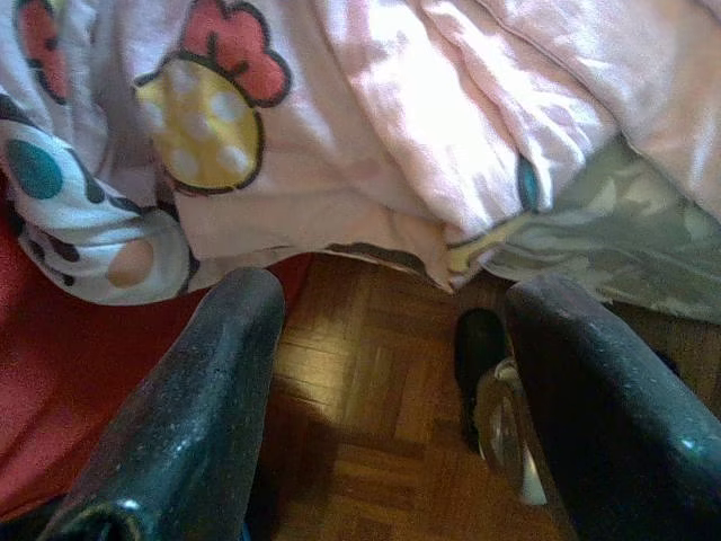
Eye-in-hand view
deeper object, the spot at (309, 125) vs the spot at (323, 413):
The spot at (323, 413)
the wooden floor at (372, 405) depth estimate:
654 millimetres
the spot at (452, 99) depth value:
187 millimetres
the spot at (416, 463) to the spot at (56, 357) depth separation:
382 millimetres
